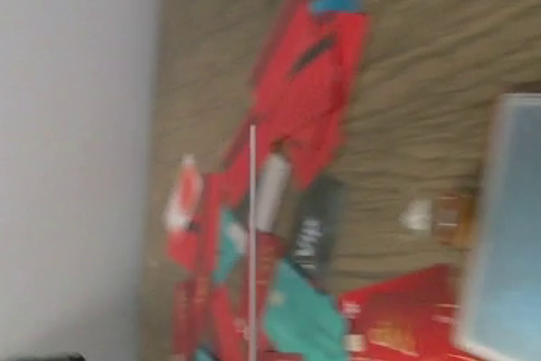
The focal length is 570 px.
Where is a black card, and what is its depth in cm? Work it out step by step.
Pixel: (320, 205)
Opposite edges: (304, 275), (327, 175)
Span in the image = sqrt((327 - 304)**2 + (275 - 175)**2) = 103 px
True span ~ 6.3 cm
Distance = focal length * true span / span in the image = 570 * 6.3 / 103 = 34.9 cm
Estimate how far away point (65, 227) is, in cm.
74.3
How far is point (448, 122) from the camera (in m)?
0.251
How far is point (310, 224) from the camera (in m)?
0.352
